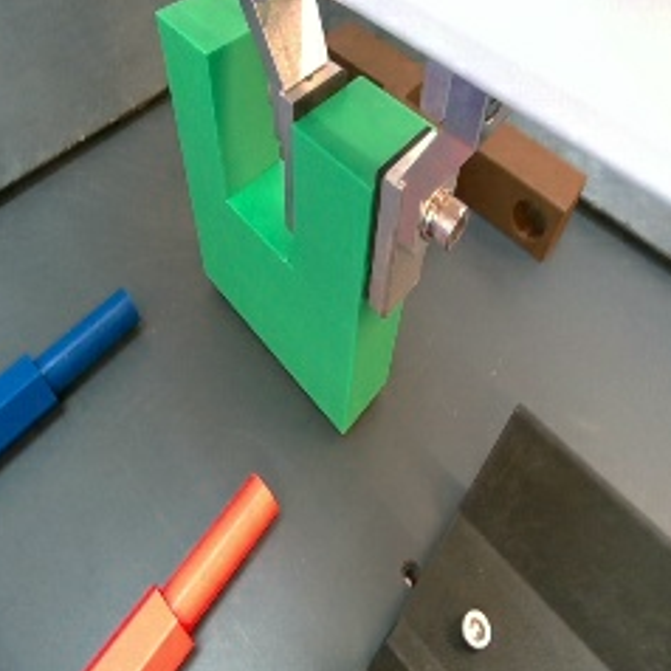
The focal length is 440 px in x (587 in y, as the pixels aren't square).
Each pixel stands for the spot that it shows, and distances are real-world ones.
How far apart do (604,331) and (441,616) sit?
149 millimetres

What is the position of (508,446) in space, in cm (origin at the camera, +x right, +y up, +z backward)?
(6.6, -3.2, -16.9)

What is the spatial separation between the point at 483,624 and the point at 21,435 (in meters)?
0.197

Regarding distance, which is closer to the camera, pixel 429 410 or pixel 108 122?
pixel 429 410

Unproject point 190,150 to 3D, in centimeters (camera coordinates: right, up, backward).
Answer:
(-6.3, 6.0, -18.9)

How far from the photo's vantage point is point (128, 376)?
206mm

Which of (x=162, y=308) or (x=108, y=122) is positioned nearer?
(x=162, y=308)

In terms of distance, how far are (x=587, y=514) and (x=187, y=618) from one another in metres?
0.142

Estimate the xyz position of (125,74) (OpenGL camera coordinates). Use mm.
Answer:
(-140, 130, -287)

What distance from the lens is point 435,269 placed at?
248 mm

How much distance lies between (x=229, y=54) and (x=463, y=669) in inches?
7.19

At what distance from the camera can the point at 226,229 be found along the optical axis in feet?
0.647

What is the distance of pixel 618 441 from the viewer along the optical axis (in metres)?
0.206

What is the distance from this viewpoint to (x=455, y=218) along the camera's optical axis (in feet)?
0.388

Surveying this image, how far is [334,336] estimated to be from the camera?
0.555 ft

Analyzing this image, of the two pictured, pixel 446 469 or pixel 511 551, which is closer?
pixel 511 551

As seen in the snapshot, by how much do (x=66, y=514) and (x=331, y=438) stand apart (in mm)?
112

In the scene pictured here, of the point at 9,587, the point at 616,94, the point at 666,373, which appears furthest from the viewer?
the point at 666,373

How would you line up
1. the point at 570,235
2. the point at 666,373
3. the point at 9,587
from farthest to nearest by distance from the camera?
the point at 570,235, the point at 666,373, the point at 9,587

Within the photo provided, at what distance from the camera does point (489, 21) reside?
0.229ft

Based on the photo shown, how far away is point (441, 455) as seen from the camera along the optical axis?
198 millimetres

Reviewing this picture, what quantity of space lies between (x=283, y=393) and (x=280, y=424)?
1.2cm

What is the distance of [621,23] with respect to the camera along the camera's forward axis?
62mm
